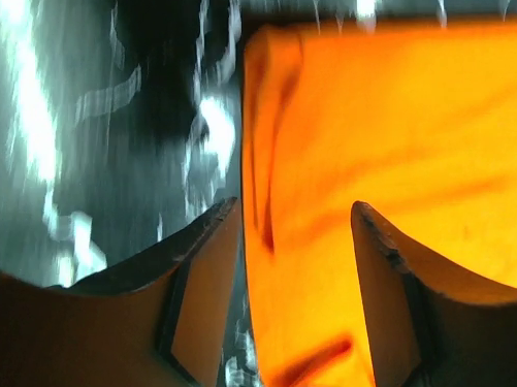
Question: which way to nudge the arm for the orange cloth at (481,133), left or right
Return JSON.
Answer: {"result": "right"}

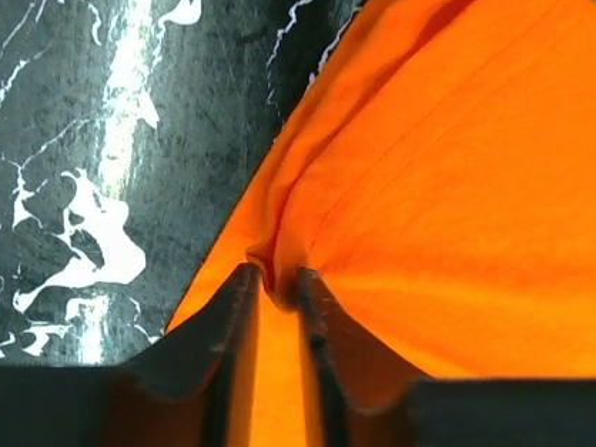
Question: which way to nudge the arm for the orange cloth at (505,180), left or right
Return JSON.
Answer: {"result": "right"}

